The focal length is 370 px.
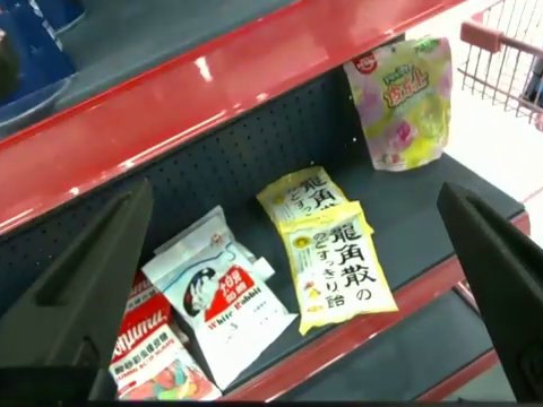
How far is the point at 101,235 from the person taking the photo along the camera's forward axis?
0.325 feet

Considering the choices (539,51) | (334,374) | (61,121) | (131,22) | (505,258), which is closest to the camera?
(505,258)

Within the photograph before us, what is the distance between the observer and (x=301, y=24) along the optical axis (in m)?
0.21

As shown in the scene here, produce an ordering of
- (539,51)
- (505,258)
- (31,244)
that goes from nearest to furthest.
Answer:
(505,258)
(539,51)
(31,244)

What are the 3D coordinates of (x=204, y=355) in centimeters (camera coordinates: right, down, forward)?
(-9.1, 20.6, 49.9)

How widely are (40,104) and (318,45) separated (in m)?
0.15

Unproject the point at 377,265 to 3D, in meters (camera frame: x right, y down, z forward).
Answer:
(0.149, 0.088, 0.525)

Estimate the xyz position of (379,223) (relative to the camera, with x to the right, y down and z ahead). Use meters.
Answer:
(0.173, 0.033, 0.597)

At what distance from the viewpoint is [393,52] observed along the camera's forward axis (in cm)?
58.2

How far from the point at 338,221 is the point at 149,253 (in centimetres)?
33.3

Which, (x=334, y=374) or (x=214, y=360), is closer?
(x=214, y=360)

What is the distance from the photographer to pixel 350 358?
0.84m

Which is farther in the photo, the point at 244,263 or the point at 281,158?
the point at 281,158

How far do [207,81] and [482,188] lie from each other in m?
0.55

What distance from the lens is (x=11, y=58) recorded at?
0.17 metres

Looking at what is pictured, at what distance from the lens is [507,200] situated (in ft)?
1.87

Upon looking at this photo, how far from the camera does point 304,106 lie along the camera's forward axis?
629 millimetres

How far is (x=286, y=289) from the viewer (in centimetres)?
54.7

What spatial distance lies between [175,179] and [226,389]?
12.73 inches

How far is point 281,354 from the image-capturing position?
49.3 cm

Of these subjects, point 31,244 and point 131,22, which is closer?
point 131,22

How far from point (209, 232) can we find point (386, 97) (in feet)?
1.16

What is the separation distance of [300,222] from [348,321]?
0.18m
